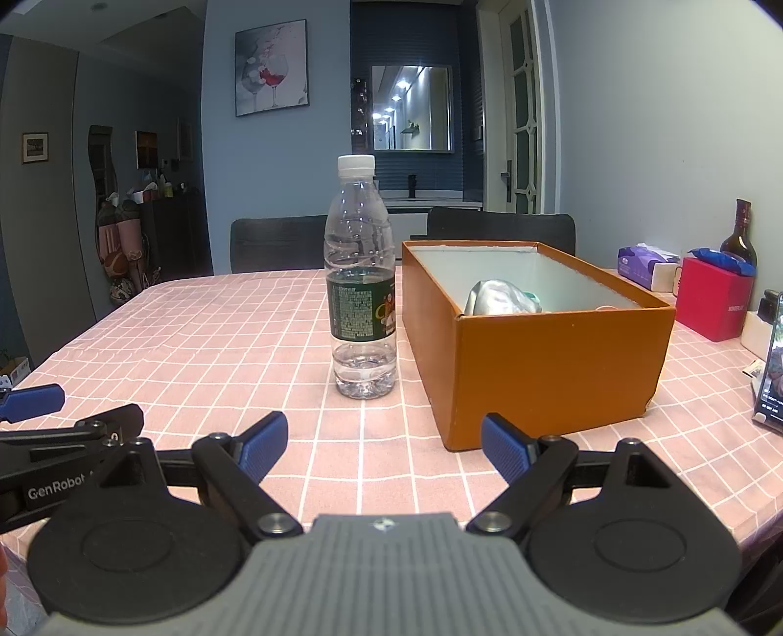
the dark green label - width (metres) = 0.060
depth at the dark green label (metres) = 0.315
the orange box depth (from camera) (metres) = 0.261
